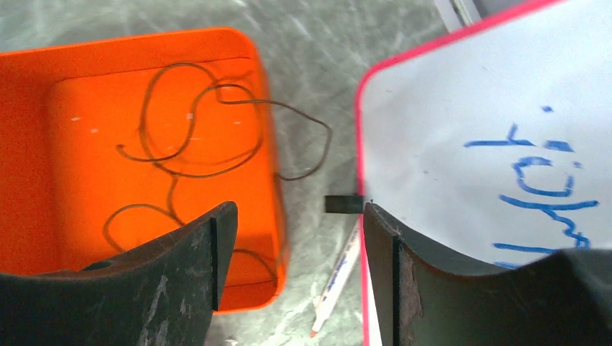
What's the distance to the marker pen at 339,277 from the camera position?
Answer:
24.8cm.
is the orange tray at 29,144 left of the jaws
Answer:
Yes.
The gripper must shift which way to line up with the marker pen at 339,277, left or right?
Answer:
Right.
How far is the orange tray at 29,144 from where the picture was taken?
Answer:
23.7cm.
